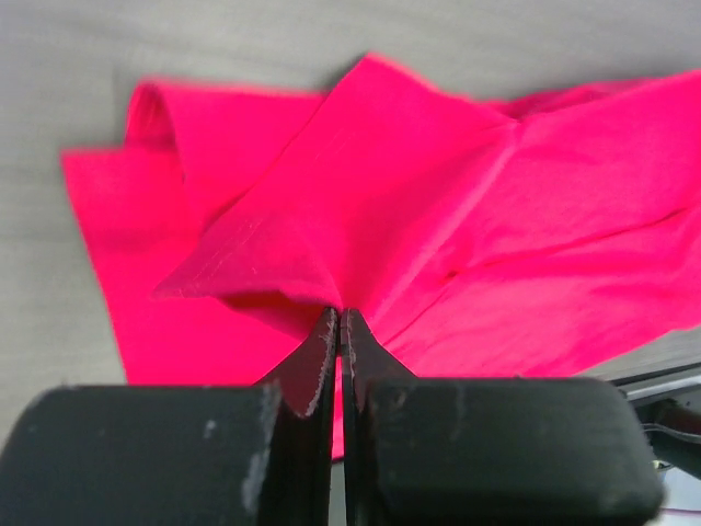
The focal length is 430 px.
The camera's distance to the surface at [424, 25] is greater than its distance to the surface at [101, 425] by 23.4 cm.
Checking the surface at [673, 238] against the surface at [330, 169], the farther from the camera turns out to be the surface at [673, 238].
Looking through the camera, the surface at [236, 206] is about 22.5 cm away.
Between the surface at [236, 206] and the surface at [424, 25], the distance is 16.4 cm.
